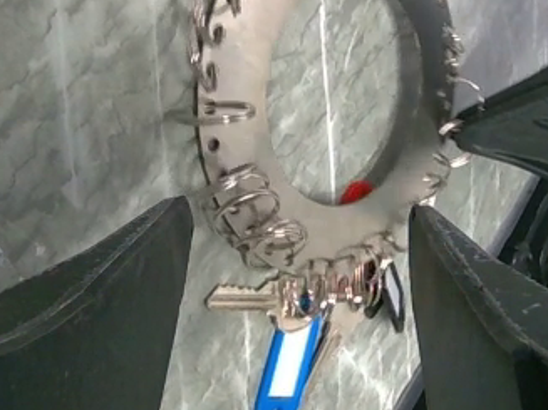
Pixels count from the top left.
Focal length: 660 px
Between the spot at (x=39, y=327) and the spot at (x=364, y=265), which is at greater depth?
The spot at (x=364, y=265).
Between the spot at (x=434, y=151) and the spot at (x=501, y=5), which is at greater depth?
The spot at (x=501, y=5).
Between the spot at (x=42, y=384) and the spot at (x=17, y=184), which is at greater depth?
The spot at (x=17, y=184).
